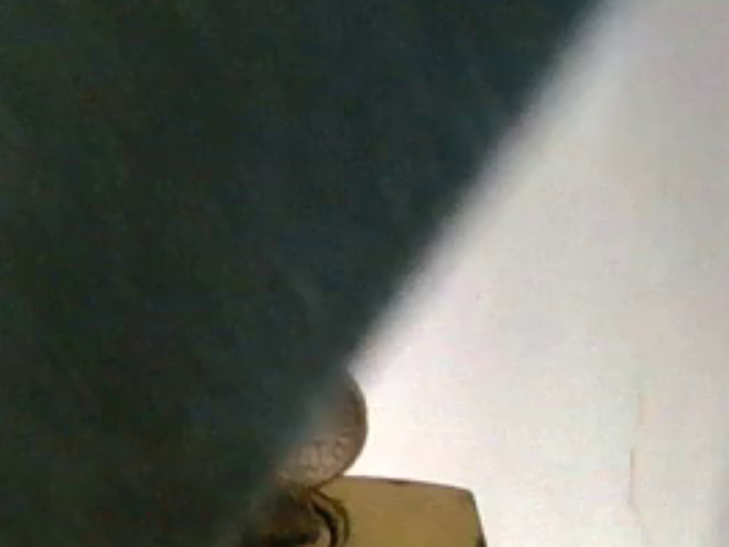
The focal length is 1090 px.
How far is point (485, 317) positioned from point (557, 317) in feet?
0.036

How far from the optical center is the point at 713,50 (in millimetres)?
156

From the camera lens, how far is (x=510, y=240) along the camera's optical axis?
0.168 m

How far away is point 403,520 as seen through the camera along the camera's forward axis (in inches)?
3.45

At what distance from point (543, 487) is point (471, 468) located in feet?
0.037

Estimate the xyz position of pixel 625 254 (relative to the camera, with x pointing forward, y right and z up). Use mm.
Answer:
(163, 38, 3)

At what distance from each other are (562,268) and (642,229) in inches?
0.50

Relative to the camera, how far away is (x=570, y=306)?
16.6 cm

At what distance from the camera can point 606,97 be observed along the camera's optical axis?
0.161 meters

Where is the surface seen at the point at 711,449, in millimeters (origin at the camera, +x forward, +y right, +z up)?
(162, 50, -26)

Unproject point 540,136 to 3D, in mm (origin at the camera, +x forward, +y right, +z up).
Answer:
(165, 26, 21)

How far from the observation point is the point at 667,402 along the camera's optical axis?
16.3cm

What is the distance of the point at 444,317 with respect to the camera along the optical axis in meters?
0.172

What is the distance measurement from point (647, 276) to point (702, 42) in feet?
0.112

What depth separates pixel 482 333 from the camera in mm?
170

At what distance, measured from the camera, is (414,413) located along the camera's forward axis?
17.5cm
